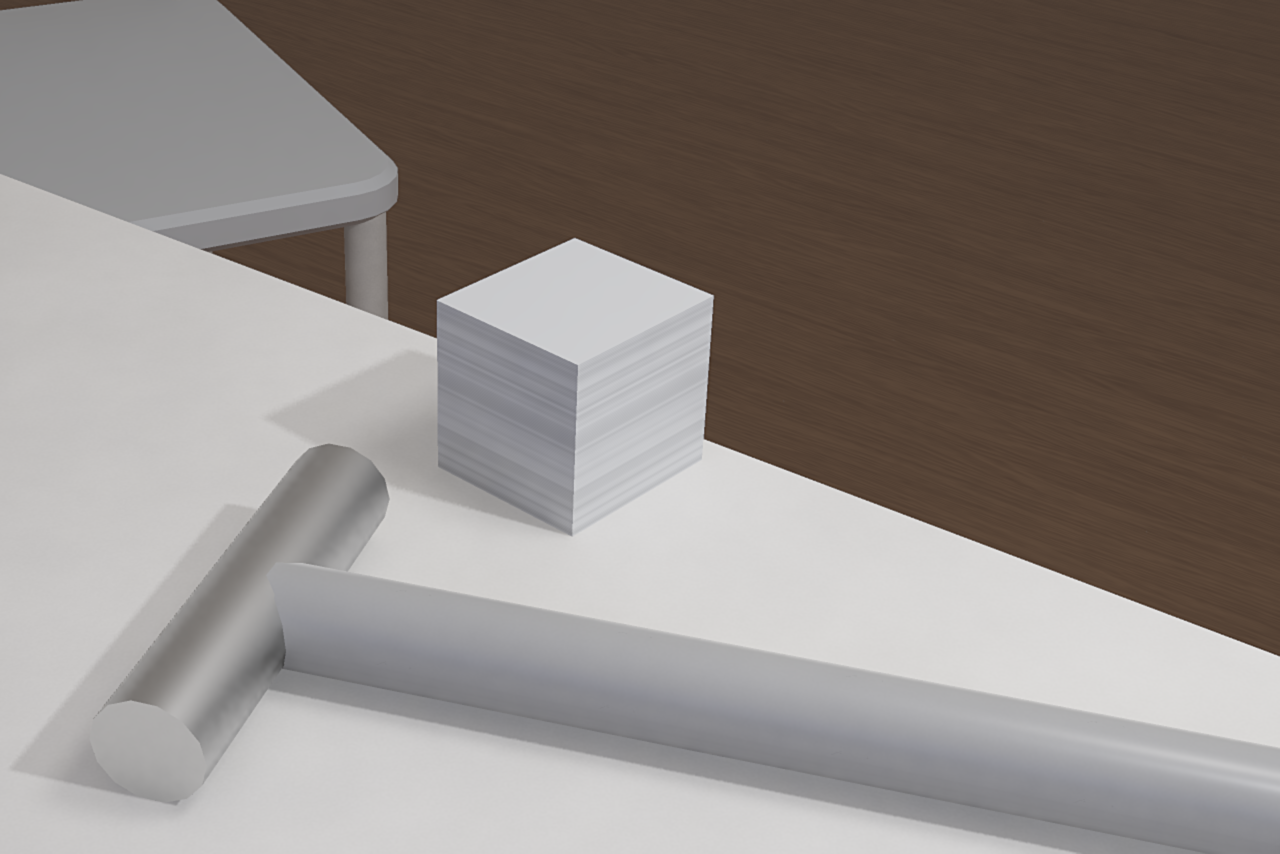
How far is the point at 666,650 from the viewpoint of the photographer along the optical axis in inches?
17.88

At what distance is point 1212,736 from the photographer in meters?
0.439

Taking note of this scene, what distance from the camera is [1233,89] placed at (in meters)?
2.854

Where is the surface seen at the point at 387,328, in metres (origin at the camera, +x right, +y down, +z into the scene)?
(-0.078, -0.030, 0.632)

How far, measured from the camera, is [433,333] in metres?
2.130

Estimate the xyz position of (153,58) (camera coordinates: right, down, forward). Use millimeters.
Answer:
(-357, -270, 1505)

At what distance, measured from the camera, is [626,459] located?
544 millimetres

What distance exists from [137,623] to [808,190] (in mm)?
2047

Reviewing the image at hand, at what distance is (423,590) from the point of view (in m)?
0.470

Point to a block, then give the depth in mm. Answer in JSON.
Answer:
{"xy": [572, 383], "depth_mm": 515}

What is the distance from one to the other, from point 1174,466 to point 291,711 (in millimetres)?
1609

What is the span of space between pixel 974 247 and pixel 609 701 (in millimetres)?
1976

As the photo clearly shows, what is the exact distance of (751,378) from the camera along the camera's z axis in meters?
2.078

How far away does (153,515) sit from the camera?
53.7 centimetres

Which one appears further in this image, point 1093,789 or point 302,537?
point 302,537

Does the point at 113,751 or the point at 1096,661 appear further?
the point at 1096,661

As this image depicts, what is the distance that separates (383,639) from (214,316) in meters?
0.204

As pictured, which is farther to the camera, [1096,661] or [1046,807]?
[1096,661]
